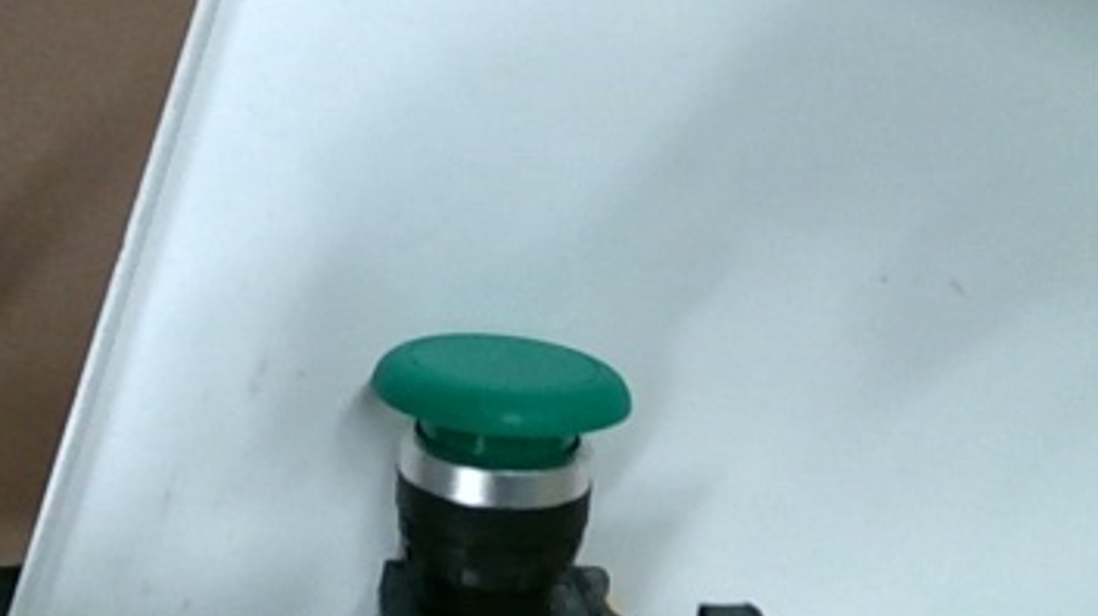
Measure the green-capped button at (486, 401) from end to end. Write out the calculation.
True size ≈ 3.8 cm
Opposite edges: (384, 401), (629, 401)
Size in the image = 629 − 384 = 245 px
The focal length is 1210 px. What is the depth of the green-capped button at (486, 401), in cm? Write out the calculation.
Distance = focal length × true size ÷ size in the image = 1210 × 3.8 ÷ 245 = 18.8 cm
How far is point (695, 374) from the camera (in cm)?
20.6
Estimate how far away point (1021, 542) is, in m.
0.21
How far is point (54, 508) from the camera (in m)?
0.20
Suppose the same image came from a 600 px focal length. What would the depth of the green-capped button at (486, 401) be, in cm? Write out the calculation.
Distance = focal length × true size ÷ size in the image = 600 × 3.8 ÷ 245 = 9.3 cm
